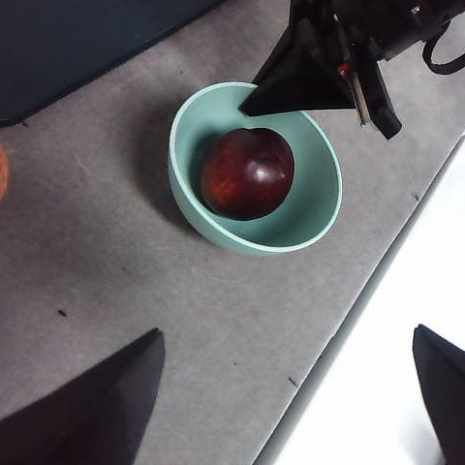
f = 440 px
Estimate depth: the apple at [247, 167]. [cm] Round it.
28 centimetres
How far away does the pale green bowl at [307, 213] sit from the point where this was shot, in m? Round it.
0.32 metres
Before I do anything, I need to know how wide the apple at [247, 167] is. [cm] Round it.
6 centimetres
